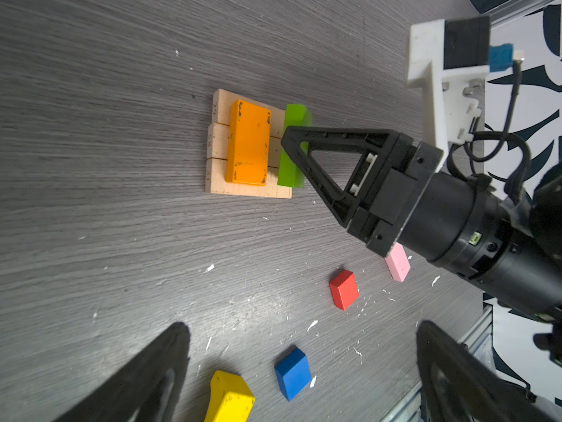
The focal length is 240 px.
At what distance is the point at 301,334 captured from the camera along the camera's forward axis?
25.3cm

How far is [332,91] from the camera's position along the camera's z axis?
0.264 metres

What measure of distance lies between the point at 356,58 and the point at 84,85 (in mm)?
275

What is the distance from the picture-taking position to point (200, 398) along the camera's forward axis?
0.198m

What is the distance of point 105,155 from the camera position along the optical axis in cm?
15.8

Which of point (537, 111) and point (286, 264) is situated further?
point (537, 111)

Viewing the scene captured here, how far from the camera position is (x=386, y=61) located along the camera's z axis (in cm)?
32.1

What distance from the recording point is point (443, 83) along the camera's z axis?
0.469ft

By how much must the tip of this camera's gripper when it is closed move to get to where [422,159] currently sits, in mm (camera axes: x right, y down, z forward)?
(71, -74, 26)

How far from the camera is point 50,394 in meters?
0.151

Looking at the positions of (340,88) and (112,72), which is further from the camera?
(340,88)

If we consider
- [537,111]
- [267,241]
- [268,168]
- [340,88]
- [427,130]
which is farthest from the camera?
[537,111]

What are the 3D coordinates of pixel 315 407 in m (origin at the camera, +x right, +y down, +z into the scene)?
(0.040, 0.204, 0.268)

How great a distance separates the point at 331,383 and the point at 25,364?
266mm

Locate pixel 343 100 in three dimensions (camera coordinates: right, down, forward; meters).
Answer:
(0.076, -0.125, 0.274)

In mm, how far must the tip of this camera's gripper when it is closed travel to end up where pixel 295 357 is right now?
169

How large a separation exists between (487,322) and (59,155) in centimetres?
87.5

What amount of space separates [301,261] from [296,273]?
0.040 ft

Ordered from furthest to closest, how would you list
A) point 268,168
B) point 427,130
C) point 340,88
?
point 340,88, point 268,168, point 427,130

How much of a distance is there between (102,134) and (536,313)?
0.291m

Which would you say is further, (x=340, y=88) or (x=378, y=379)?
(x=378, y=379)

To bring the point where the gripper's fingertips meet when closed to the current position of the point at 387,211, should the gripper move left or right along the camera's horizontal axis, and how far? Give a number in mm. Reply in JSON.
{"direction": "right", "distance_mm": 54}

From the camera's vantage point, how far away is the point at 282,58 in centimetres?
22.6

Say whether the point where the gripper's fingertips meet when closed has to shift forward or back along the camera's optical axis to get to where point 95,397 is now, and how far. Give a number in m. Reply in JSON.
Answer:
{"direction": "back", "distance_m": 0.030}

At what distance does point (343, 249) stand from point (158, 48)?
24.9cm

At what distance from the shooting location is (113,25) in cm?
15.7

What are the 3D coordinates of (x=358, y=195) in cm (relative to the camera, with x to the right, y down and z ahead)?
(4.9, -0.9, 14.3)
